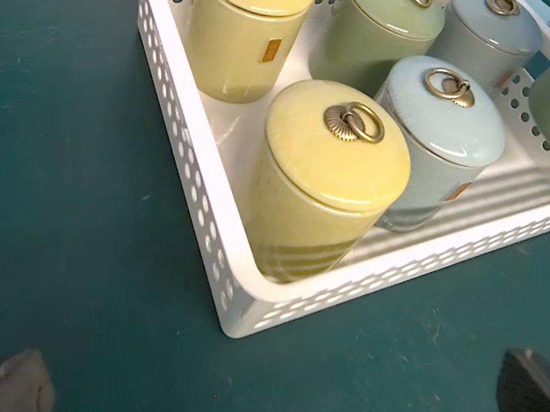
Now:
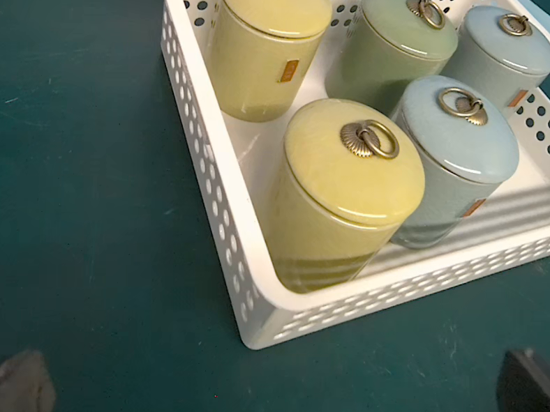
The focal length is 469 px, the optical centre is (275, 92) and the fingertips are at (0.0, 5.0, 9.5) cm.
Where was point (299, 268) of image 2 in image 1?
[281, 254]
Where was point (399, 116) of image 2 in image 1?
[384, 97]
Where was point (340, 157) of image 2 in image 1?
[323, 142]
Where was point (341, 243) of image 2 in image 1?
[324, 230]
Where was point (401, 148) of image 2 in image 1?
[386, 132]
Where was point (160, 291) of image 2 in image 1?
[137, 279]
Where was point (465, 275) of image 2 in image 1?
[449, 259]
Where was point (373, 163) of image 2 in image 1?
[357, 147]
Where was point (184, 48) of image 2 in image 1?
[161, 26]
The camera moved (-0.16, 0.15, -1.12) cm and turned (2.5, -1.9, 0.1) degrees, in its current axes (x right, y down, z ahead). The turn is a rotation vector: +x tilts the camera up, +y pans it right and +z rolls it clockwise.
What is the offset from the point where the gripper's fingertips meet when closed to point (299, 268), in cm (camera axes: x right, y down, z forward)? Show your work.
Match in image 1: (281, 254)
Lens distortion: small
Corrected for the turn = (281, 254) rotated by (-2.5, 1.9, -0.1) degrees = (297, 277)
Disparity in y = 277 − 268 = 9 px, too small to triangulate
Estimated depth ≈ 25.6 cm
Right of the camera ≈ 1.3 cm
Down from the camera ≈ 8.9 cm
From the fingertips = (right, down, depth) − fingertips = (1.3, 8.9, 25.6) − (0.0, 5.0, 9.5) = (1.3, 3.9, 16.1) cm
Between the fingers? no
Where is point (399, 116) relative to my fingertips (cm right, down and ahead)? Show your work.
Match in image 1: (384, 97)
Lens distortion: small
Corrected for the turn = (384, 97) rotated by (-2.5, 1.9, -0.1) degrees = (401, 117)
Disparity in x = 401 − 399 = 2 px, too small to triangulate
Estimated depth ≈ 28.5 cm
Right of the camera ≈ 7.5 cm
Down from the camera ≈ 1.3 cm
From the fingertips = (right, down, depth) − fingertips = (7.5, 1.3, 28.5) − (0.0, 5.0, 9.5) = (7.5, -3.7, 19.0) cm
Between the fingers? no
